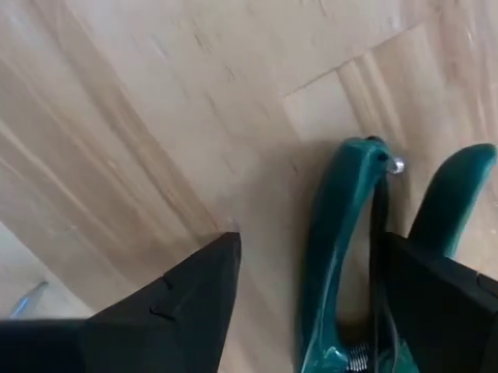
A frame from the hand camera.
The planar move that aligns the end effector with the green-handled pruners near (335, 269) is 0.5 centimeters right and 0.2 centimeters down.
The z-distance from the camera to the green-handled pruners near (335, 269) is 10.0 centimeters.
